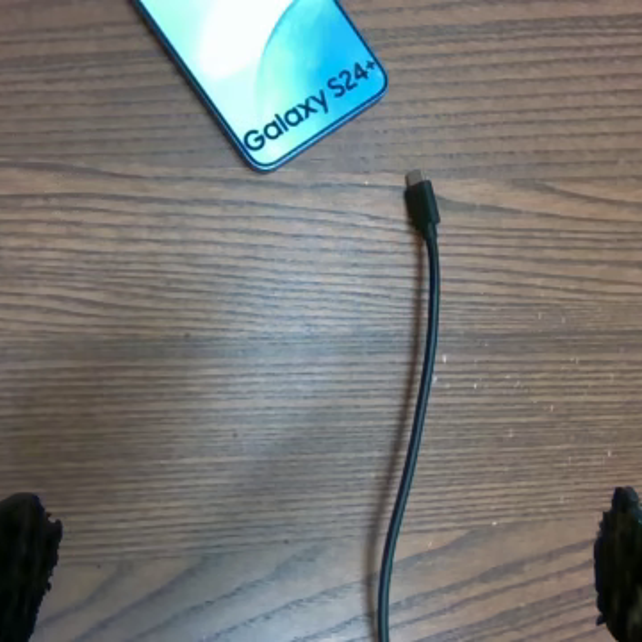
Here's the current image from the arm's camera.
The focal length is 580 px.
Input: In a pixel editor, which arrow, right or left, would you hold to drag a marker placed on the phone at pixel <270, 72> over to the charger at pixel <425, 384>?
Output: right
Input: If a gradient fades the image to black at its top edge, which of the charger at pixel <425, 384> or the phone at pixel <270, 72> would be dimmed more?
Output: the phone
Input: In a top-to-bottom list of what's in the photo, would the charger at pixel <425, 384> be placed ahead of the phone at pixel <270, 72>?
Output: no
Input: Which sits closer to the frame's left border: the phone at pixel <270, 72> or the charger at pixel <425, 384>?
Output: the phone
